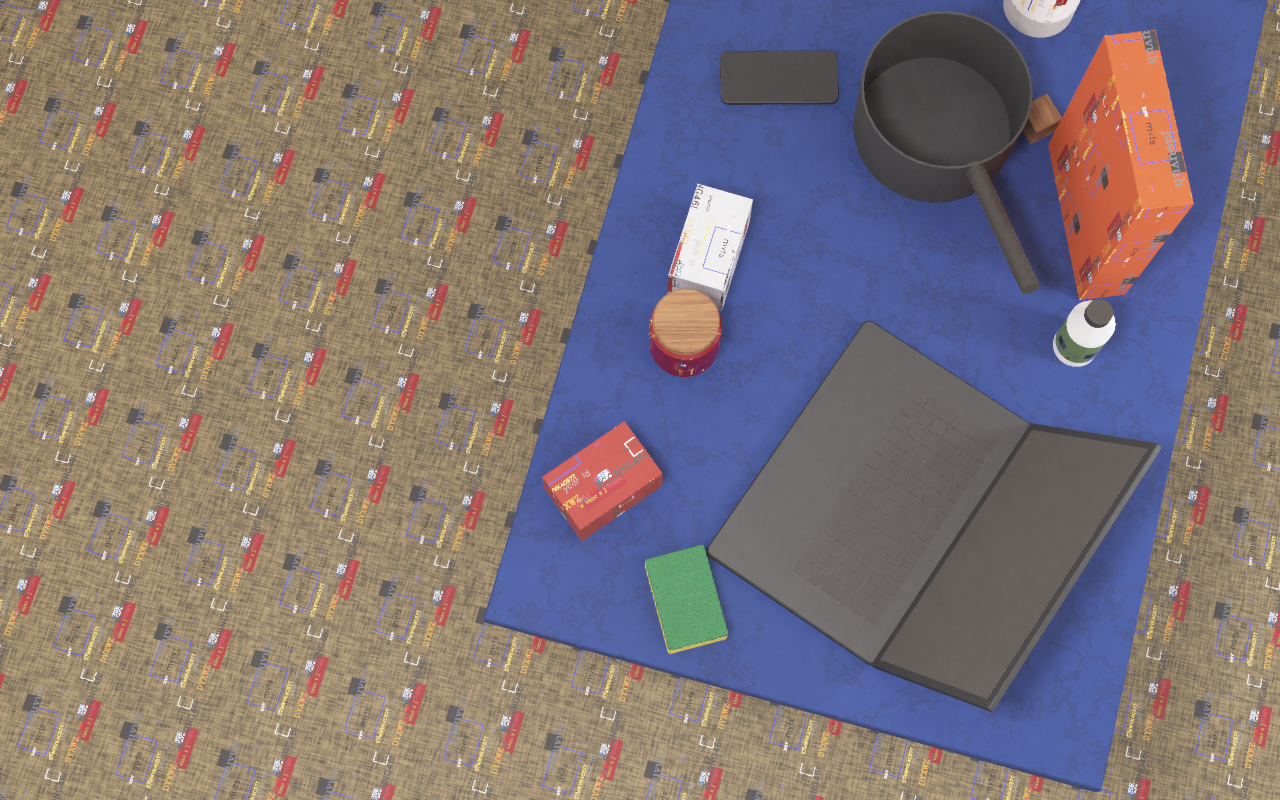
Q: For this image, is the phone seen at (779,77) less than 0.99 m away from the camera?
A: No.
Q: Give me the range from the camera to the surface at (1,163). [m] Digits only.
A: 3.05
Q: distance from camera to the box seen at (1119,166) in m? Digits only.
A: 2.06
